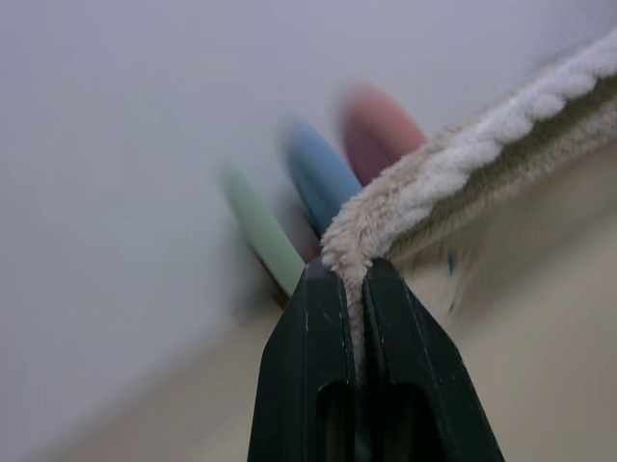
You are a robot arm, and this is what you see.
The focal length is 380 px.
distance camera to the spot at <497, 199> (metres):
0.106
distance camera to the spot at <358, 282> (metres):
0.080
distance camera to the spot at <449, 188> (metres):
0.089
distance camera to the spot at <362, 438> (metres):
0.069
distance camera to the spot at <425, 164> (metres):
0.090
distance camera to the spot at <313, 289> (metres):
0.076
